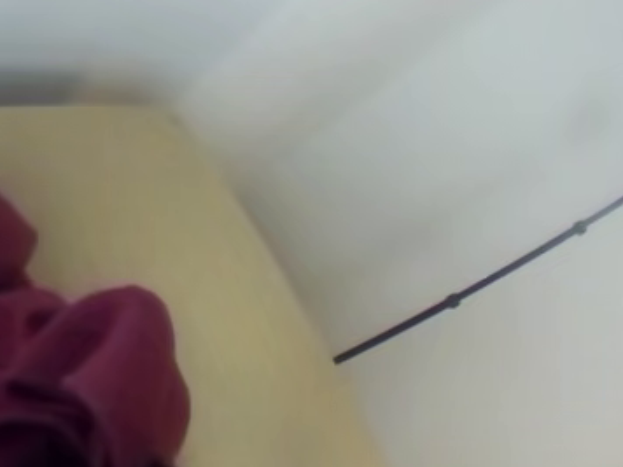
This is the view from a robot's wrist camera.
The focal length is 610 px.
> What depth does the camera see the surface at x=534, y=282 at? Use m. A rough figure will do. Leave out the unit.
1.7
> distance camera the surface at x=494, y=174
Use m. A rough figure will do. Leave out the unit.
1.7
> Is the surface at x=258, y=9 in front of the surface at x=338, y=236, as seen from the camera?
Yes
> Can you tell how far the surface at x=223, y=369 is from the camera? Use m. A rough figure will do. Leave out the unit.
0.5
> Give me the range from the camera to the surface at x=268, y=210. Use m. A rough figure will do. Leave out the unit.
2.0
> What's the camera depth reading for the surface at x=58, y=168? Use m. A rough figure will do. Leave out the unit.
0.4
